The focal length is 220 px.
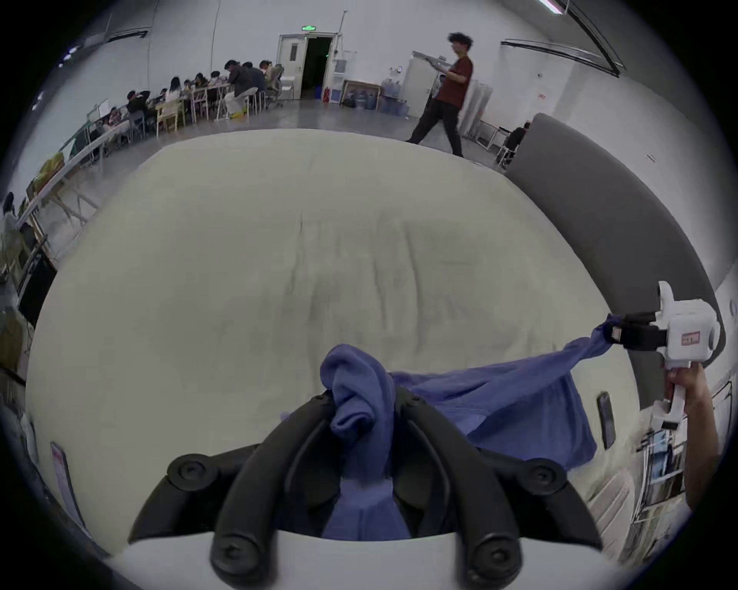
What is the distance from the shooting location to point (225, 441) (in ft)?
0.565

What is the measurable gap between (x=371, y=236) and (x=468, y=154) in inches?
176.68

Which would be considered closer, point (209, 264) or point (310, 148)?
point (209, 264)

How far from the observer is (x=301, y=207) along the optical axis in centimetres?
41.3

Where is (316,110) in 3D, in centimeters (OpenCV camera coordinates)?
(-112.9, -399.4, 349.5)

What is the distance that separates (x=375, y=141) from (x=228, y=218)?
2.452ft

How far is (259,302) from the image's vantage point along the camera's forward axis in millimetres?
278

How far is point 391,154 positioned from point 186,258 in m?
0.754

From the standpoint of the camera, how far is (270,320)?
0.878ft

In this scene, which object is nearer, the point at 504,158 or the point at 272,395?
the point at 272,395

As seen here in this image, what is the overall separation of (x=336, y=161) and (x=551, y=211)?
104.2 centimetres

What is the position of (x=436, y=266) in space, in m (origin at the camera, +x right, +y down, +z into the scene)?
(0.126, -0.055, 0.391)

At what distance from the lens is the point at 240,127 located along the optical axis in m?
2.222

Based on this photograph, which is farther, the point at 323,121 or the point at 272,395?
the point at 323,121

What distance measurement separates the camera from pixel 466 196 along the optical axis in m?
0.634

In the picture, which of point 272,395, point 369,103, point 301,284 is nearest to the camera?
point 272,395

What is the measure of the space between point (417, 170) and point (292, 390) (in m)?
0.744

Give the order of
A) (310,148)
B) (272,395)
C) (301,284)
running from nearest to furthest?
(272,395), (301,284), (310,148)

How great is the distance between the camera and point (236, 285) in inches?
11.22

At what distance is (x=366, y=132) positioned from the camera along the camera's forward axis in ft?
8.951

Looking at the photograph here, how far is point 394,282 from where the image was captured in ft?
1.138

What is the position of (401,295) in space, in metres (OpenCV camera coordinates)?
(0.050, -0.001, 0.334)

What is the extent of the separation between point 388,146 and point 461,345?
0.856 m
